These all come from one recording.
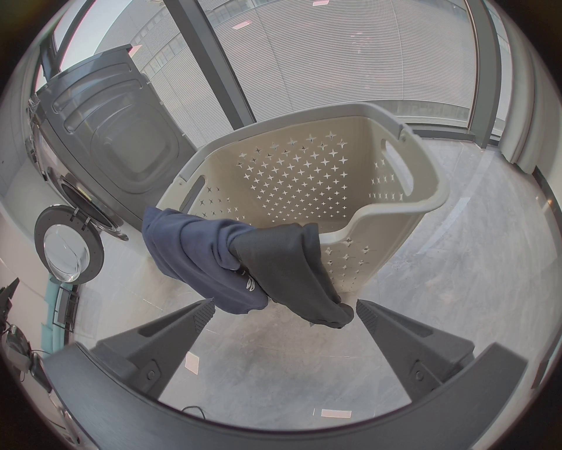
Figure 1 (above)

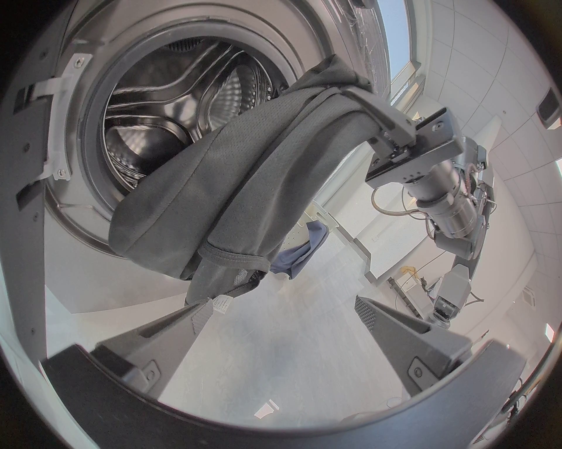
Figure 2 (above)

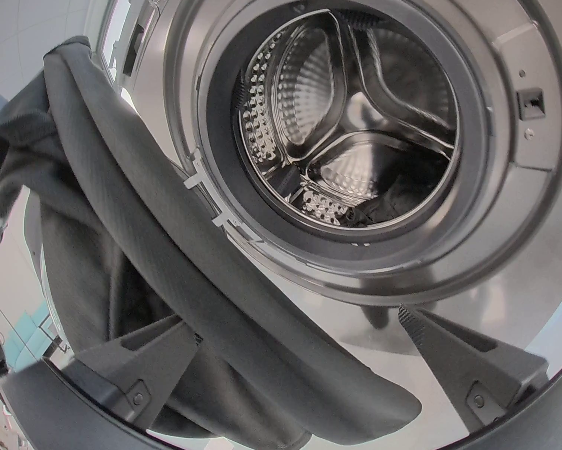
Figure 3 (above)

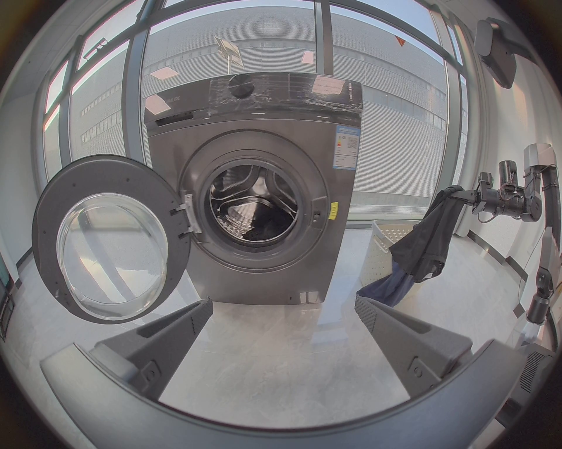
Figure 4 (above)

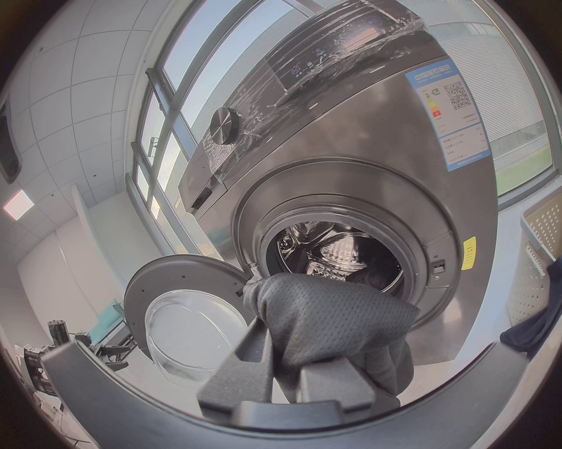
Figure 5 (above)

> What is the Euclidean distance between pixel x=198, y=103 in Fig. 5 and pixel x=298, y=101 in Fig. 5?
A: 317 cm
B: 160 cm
B
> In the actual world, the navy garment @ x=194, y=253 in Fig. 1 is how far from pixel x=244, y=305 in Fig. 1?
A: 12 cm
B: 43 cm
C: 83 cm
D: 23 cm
D
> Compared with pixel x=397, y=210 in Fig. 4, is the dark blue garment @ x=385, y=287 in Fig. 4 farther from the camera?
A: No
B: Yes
A
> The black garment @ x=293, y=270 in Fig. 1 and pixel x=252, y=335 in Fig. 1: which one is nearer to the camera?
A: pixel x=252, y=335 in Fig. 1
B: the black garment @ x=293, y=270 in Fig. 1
B
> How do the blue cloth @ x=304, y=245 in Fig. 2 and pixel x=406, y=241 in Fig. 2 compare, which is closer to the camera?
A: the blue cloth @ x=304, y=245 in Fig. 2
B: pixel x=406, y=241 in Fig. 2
A
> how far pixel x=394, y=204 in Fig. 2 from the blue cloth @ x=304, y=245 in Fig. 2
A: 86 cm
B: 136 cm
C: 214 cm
C
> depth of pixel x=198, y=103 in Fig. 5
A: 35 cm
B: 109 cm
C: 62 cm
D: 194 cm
B
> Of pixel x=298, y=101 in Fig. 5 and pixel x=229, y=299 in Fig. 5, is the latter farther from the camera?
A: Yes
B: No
A
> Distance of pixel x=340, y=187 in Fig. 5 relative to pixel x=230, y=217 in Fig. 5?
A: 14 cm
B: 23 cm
B
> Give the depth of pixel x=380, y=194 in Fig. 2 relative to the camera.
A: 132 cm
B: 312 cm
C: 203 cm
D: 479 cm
C
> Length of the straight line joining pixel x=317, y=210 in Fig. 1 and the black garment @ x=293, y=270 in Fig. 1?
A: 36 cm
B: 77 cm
A
